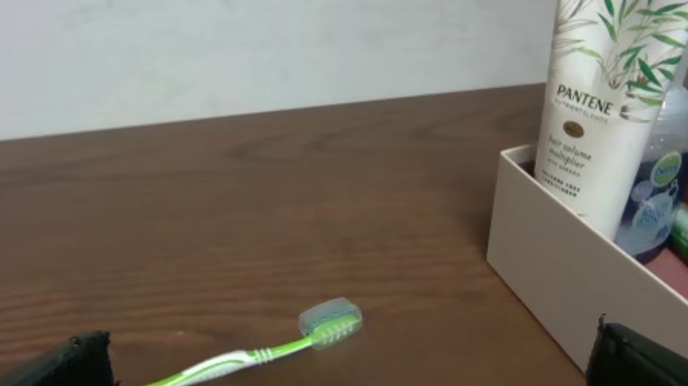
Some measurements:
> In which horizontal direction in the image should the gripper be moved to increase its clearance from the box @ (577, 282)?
left
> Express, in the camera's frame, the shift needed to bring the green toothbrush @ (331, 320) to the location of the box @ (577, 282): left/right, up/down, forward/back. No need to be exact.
right 13 centimeters, up 3 centimeters, back 5 centimeters
